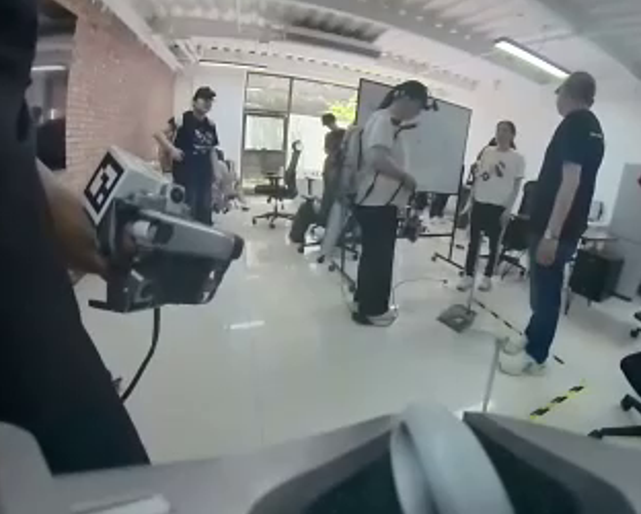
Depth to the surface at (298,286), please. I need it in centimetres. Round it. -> 279 centimetres
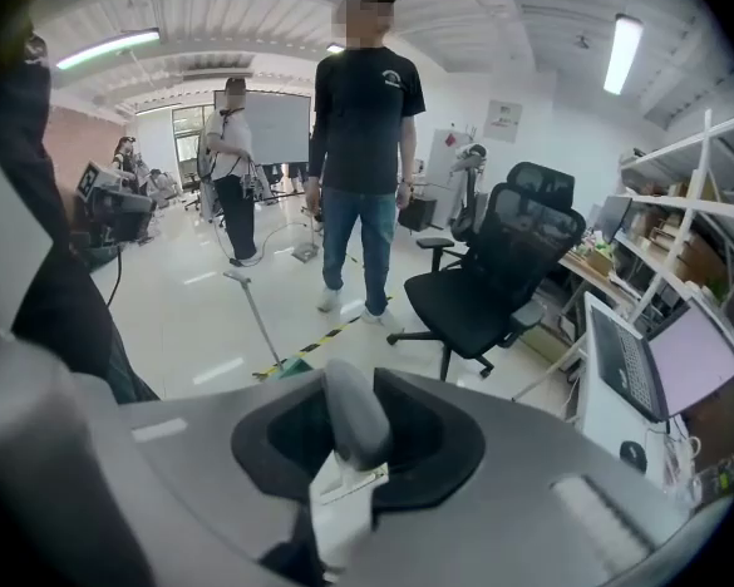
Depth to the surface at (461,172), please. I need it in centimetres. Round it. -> 227 centimetres
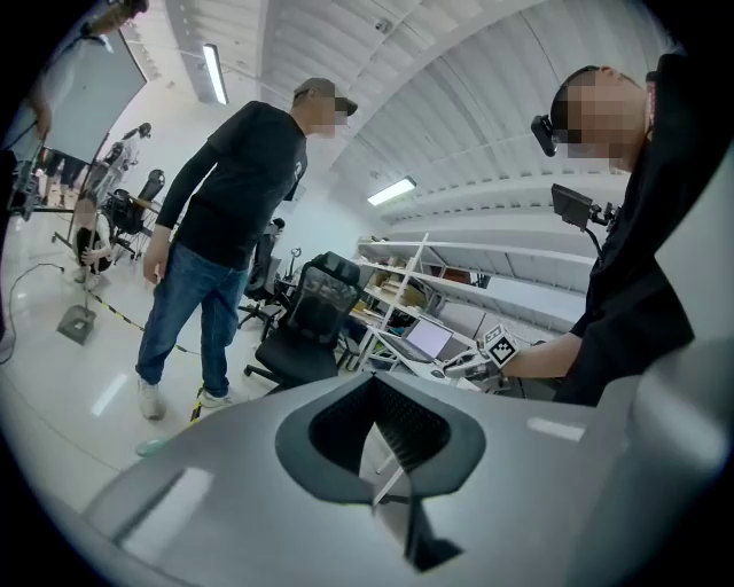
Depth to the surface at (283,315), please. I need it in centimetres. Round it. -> 122 centimetres
